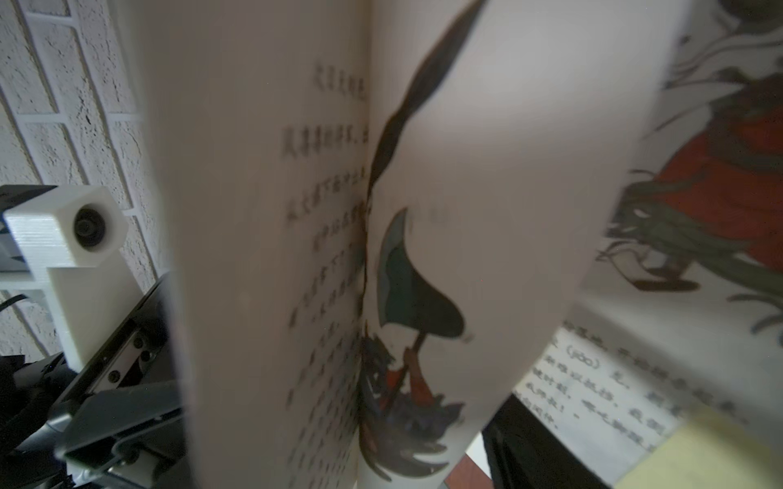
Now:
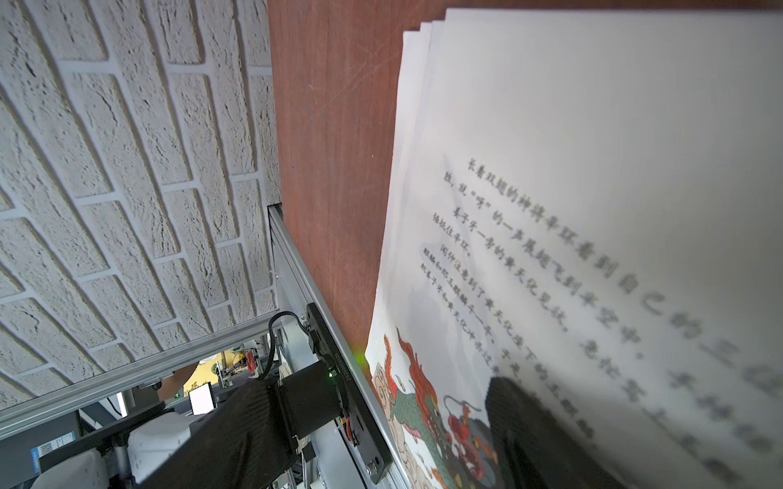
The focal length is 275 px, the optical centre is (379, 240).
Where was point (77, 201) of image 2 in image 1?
hidden
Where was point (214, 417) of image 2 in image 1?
on the gripper
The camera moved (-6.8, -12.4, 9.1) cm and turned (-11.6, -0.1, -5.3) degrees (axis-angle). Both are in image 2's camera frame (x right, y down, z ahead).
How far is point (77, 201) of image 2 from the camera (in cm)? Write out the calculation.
Same point in image 1: hidden, so can't triangulate
Depth by eye ≈ 36.6 cm
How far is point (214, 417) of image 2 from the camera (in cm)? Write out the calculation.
Same point in image 1: it moves with the camera, so can't triangulate
Depth by eye ≈ 7.5 cm
